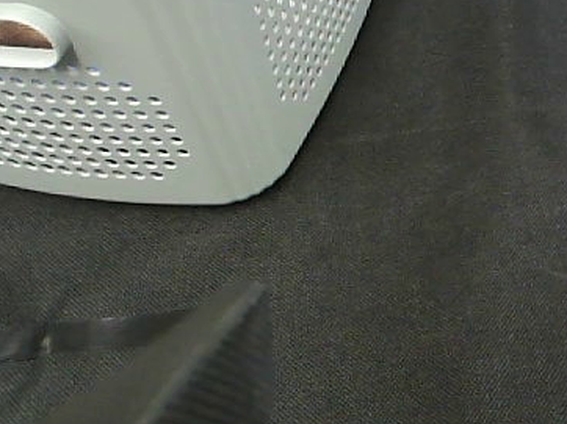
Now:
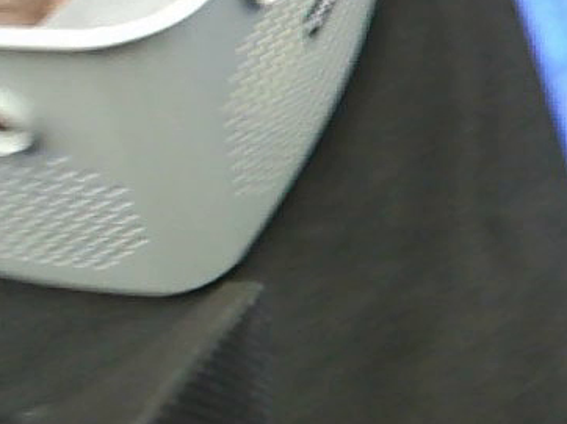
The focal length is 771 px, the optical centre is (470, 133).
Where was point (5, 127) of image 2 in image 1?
[39, 43]
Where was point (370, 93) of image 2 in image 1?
[401, 1]
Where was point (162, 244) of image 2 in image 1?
[207, 155]
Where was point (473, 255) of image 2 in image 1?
[519, 154]
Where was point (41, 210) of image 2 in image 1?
[84, 126]
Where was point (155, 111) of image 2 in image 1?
[187, 12]
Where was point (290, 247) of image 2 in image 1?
[334, 157]
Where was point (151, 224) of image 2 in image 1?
[194, 134]
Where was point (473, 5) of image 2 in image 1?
out of view
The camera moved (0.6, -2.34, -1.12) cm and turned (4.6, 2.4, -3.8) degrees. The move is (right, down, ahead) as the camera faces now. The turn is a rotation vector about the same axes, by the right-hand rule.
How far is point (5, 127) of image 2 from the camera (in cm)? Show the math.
Same point in image 1: (39, 43)
Lens distortion: too large to triangulate
Estimated depth ≈ 34.2 cm
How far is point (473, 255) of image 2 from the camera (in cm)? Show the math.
Same point in image 1: (519, 154)
Lens distortion: small
Without the rotation = (519, 154) rotated by (-4.6, -2.4, 3.8) degrees = (483, 218)
Shift in y = 218 - 255 = -37 px
Pixels from centre = 218 - 133 = 85 px
Depth = (focal length × move down - pixels from centre × move ahead) / shift = (771 × (-2.34) - 85 × (-1.12)) / (-37) = (-1804.14 - (-95.2)) / (-37) = -1708.94 / (-37) = 46.2 cm
